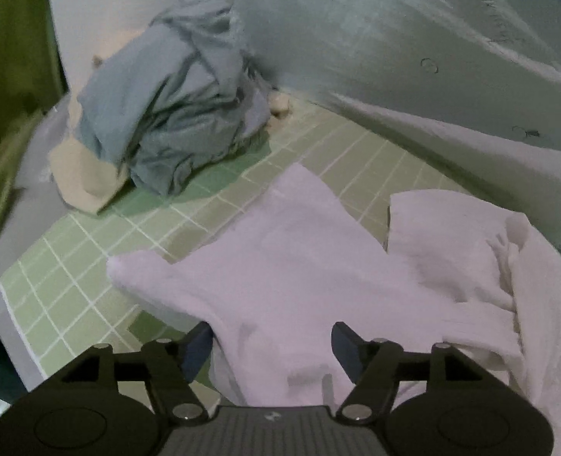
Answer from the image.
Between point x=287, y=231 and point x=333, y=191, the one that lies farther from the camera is point x=333, y=191.
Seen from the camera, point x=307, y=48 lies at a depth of forty-five centimetres.
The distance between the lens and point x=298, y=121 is forty-seven centimetres.
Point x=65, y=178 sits twenty-nine centimetres from the camera.
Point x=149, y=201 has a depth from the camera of thirty-two centimetres.
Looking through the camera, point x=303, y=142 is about forty-three centimetres away.
